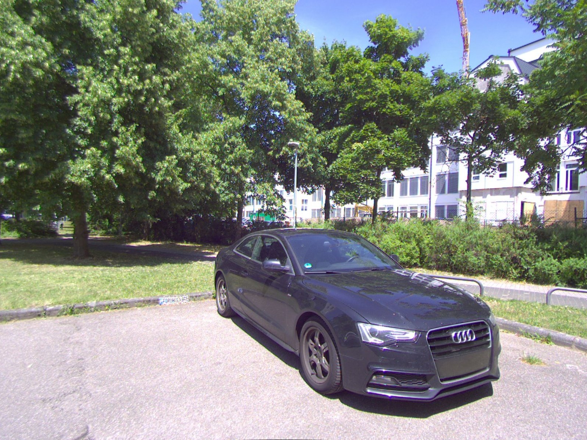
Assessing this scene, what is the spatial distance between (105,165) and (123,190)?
97 cm

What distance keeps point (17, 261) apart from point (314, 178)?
11774 millimetres

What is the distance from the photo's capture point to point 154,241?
20485 millimetres

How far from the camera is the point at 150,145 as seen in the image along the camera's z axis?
11.2 m

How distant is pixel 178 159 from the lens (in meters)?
11.6

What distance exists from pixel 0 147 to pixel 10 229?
1615 centimetres

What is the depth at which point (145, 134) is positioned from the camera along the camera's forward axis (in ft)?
39.3

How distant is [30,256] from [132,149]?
212 inches

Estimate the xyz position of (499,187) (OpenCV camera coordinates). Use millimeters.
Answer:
(22967, -3517, 40974)

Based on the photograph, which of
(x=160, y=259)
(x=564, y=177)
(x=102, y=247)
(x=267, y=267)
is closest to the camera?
(x=267, y=267)

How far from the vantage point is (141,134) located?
10941mm

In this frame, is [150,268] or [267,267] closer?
[267,267]

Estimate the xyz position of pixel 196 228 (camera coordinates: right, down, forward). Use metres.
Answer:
(-6.20, 0.55, 22.82)

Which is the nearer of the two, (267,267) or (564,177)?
(267,267)

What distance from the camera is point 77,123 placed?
9560mm

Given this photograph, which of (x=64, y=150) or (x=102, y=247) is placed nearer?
(x=64, y=150)

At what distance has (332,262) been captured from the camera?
18.4ft

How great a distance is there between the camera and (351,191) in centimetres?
1433

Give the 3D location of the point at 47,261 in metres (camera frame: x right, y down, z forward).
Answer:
(-7.31, 1.19, 10.53)

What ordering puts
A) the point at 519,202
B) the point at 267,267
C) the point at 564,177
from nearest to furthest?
1. the point at 267,267
2. the point at 564,177
3. the point at 519,202

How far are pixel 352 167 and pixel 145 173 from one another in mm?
7672

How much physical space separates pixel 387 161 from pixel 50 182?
441 inches

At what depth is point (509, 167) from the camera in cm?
3992
